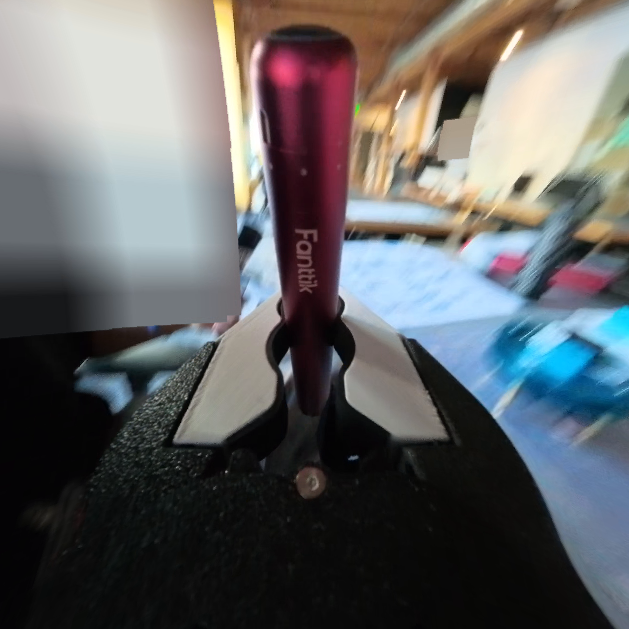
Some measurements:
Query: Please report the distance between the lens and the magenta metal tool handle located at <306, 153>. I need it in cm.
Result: about 5.4 centimetres
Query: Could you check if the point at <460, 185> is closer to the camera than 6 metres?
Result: yes
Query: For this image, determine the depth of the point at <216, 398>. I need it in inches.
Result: about 2.9 inches
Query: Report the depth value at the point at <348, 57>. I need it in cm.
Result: about 4.6 centimetres
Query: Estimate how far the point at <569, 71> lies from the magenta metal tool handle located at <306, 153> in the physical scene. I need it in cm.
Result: about 685.3 centimetres
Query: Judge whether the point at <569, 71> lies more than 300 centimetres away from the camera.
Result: yes
